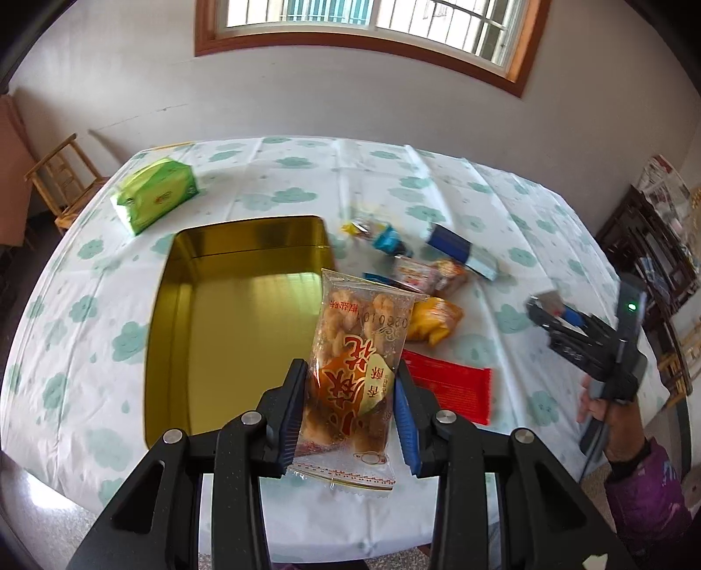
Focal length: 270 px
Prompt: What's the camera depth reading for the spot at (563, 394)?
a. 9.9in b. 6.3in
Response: a. 9.9in

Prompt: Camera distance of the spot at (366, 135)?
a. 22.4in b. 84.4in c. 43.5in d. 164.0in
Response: c. 43.5in

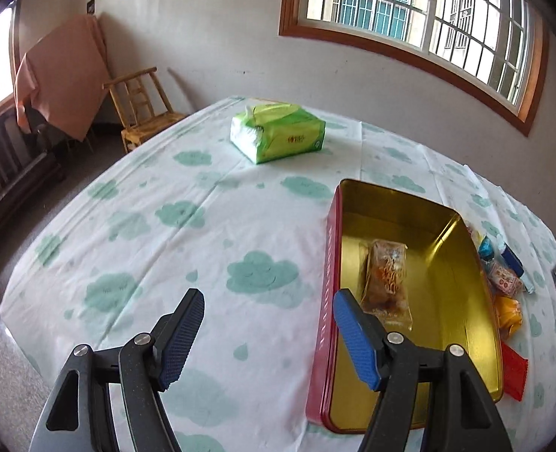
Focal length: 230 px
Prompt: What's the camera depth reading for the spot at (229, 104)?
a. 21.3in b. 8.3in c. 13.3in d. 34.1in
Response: a. 21.3in

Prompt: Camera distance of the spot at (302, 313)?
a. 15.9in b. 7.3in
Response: b. 7.3in

